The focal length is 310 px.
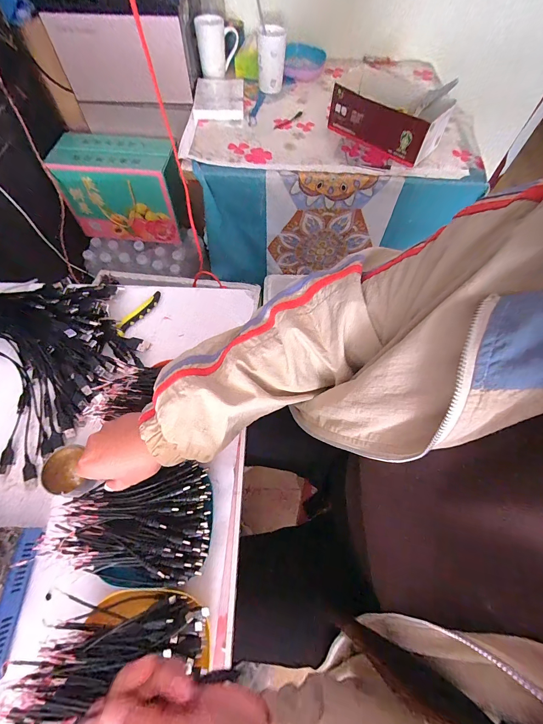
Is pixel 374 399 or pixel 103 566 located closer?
pixel 374 399

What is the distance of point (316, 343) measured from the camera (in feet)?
1.061

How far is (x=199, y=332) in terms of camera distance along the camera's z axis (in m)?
0.534

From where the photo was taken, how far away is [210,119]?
2.524 ft

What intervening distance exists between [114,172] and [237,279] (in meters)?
0.413

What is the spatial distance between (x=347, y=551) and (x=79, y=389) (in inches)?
18.78

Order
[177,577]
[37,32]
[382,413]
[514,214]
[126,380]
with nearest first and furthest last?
[514,214] → [382,413] → [177,577] → [126,380] → [37,32]

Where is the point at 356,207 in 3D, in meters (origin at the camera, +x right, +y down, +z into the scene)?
(0.212, -0.387, 0.774)

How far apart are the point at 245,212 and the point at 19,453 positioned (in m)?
0.687

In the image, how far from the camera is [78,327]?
0.474 metres

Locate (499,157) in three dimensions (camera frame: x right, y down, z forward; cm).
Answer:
(98.9, -88.7, 134.1)

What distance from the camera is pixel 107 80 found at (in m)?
0.810

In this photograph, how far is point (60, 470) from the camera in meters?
0.410

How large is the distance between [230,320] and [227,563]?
0.362 meters

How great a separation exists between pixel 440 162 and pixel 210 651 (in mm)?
988

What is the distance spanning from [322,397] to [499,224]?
216 mm

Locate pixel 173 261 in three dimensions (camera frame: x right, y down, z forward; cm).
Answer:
(-31.0, -31.9, 98.2)

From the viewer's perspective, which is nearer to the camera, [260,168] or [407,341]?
[407,341]

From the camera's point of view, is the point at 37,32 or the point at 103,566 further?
the point at 37,32

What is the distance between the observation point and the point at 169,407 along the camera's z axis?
303 millimetres

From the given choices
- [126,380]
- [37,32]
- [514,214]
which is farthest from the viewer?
[37,32]

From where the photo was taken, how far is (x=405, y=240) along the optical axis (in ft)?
2.812

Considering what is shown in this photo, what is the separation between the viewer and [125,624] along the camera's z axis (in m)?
0.325
